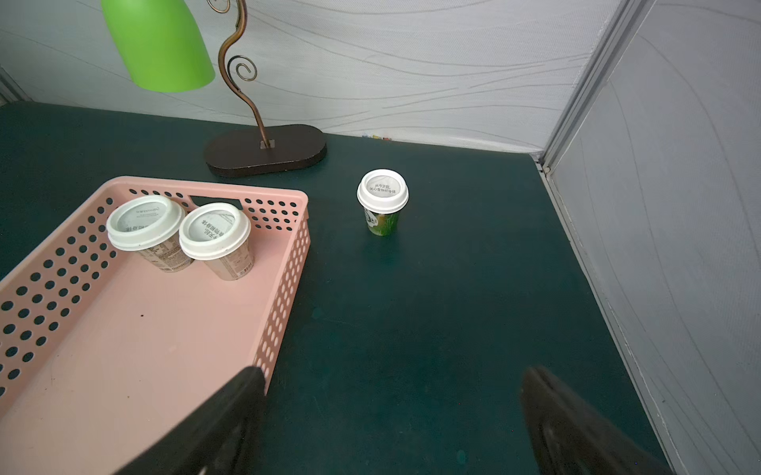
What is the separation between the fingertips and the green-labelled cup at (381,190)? Approx. 30.2 cm.
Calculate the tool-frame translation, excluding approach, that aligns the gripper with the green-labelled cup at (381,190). 1.2 cm left / 3.2 cm down.
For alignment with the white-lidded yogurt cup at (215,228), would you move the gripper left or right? Left.
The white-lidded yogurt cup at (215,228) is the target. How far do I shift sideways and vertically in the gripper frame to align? 20.7 cm left / 5.0 cm down.
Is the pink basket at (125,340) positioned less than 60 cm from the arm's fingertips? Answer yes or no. Yes.
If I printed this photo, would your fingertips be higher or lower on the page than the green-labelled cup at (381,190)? Lower.
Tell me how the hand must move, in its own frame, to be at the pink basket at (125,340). 29.8 cm left / 14.8 cm down / 15.2 cm forward.
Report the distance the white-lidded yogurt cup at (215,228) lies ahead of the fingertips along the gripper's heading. Approx. 22.0 cm.
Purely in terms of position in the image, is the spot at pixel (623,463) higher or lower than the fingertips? Lower.
